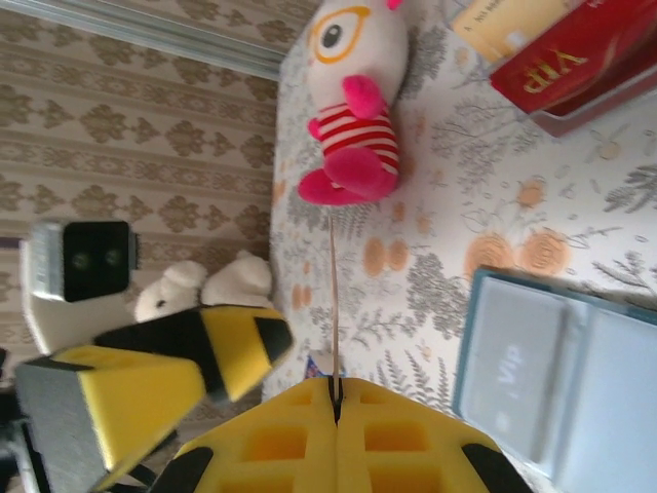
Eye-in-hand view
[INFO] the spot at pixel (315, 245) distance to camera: 54.1 cm
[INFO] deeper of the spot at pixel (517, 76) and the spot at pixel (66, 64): the spot at pixel (66, 64)
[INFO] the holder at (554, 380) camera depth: 20.9 cm
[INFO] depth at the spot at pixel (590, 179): 21.2 cm
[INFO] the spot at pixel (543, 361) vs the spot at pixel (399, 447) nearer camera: the spot at pixel (399, 447)
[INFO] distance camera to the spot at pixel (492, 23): 19.9 cm
